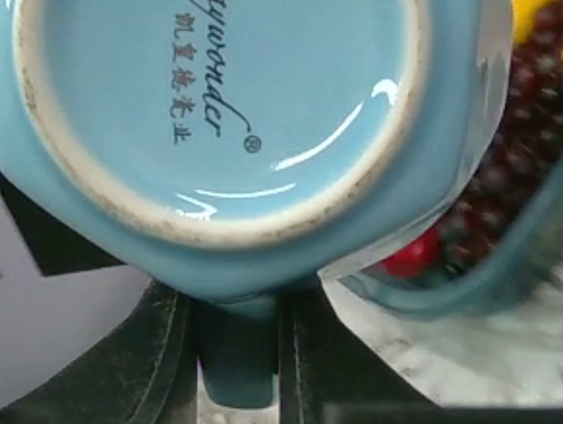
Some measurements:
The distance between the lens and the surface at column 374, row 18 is 8 centimeters.
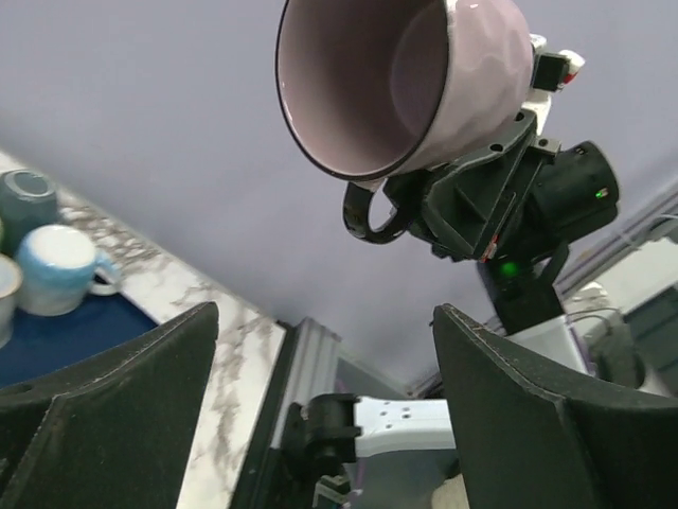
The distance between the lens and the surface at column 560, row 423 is 6 centimeters.
